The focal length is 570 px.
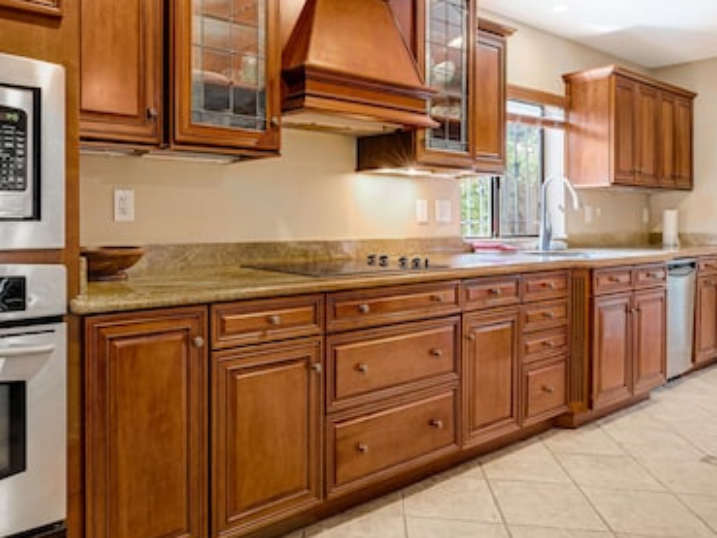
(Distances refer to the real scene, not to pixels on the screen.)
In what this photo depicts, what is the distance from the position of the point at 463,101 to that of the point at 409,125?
579 mm

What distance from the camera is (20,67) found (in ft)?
4.51

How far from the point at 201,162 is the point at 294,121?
0.47 m

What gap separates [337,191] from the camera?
302 cm

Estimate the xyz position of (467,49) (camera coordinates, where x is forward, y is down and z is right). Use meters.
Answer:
(3.09, -1.18, 0.56)

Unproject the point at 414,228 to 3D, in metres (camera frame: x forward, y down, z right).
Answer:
(3.47, -0.25, 0.31)

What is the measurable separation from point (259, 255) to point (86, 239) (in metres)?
0.81

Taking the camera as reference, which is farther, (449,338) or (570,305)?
(570,305)

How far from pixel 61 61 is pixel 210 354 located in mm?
992

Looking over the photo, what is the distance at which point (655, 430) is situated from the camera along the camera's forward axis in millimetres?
3572

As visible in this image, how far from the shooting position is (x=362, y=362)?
229 centimetres

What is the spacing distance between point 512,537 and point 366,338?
89cm

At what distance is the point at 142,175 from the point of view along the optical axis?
88.1 inches

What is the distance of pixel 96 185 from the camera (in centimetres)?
210

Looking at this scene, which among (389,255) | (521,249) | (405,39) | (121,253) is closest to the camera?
(121,253)

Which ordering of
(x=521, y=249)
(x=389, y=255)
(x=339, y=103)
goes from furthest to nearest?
(x=521, y=249) > (x=389, y=255) > (x=339, y=103)

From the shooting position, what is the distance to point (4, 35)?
137 centimetres

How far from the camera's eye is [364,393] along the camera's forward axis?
2.32m

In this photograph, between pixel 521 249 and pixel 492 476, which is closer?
pixel 492 476

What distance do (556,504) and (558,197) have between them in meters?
2.64

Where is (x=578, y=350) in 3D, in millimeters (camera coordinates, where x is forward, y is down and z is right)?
(3443, 437, 1185)

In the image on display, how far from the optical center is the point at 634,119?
15.6 ft

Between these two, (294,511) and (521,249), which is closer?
(294,511)
